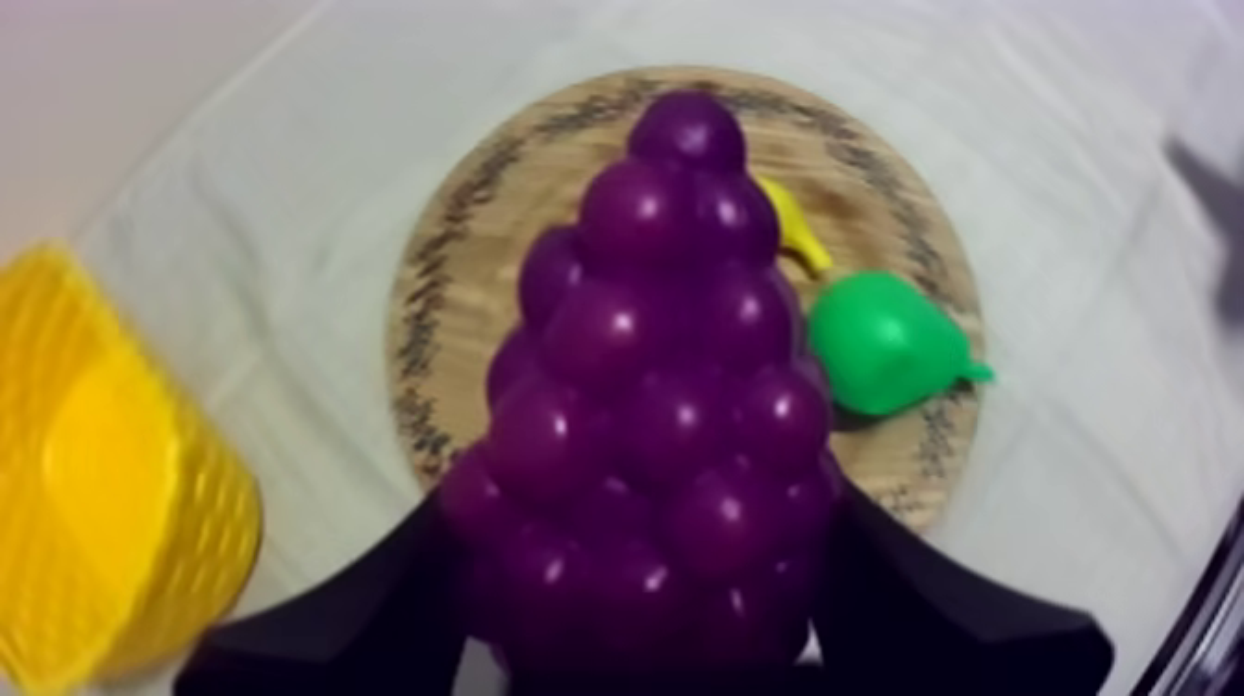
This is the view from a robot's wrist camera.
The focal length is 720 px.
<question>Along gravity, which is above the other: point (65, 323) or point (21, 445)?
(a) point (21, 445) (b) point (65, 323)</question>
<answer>b</answer>
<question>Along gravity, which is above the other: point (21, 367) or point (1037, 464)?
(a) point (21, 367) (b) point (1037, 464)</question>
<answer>a</answer>
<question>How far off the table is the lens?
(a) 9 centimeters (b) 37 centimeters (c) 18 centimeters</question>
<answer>b</answer>
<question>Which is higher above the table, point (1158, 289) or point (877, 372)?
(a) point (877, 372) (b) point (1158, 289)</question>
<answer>a</answer>
